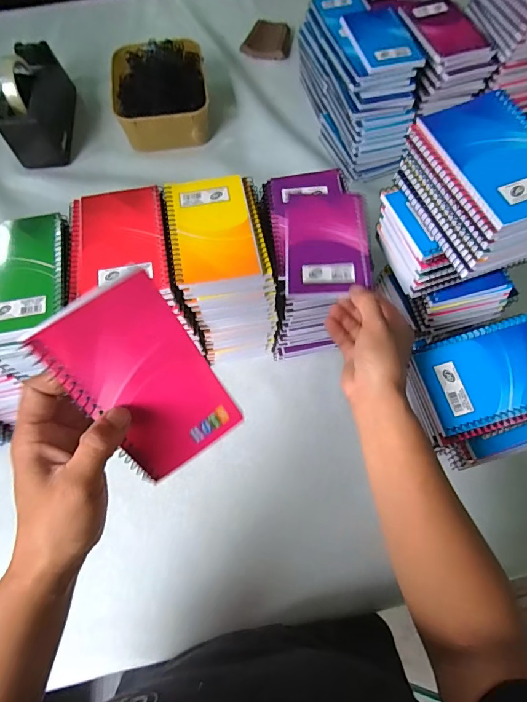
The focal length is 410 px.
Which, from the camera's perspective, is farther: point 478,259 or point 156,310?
point 478,259

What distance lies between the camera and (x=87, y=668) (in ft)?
1.411

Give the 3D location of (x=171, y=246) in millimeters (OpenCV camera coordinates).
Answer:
(-89, -101, 413)

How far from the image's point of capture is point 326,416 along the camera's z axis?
0.539 metres

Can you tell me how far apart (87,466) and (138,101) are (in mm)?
688

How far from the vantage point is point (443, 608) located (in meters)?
0.292

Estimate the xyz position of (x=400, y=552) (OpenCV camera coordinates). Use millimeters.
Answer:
(110, 162, 318)

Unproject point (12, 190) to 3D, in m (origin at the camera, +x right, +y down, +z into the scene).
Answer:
(-0.433, -0.276, 0.750)

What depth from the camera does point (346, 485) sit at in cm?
49.9

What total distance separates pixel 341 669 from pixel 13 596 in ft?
0.699

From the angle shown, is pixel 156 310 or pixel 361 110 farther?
pixel 361 110

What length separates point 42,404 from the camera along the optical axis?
10.48 inches

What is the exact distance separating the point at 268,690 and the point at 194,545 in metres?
0.262

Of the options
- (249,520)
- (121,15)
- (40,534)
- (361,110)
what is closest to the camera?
(40,534)

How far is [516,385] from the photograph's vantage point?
367 mm

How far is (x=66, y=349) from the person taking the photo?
0.249 m

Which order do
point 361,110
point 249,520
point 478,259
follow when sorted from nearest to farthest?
point 478,259
point 249,520
point 361,110

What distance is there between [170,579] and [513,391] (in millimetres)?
423

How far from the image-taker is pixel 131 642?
0.445 m

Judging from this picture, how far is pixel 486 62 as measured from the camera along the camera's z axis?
0.597m

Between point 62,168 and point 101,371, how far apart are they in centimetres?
66.6

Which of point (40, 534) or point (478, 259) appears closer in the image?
point (40, 534)

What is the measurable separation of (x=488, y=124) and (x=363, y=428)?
0.278 meters
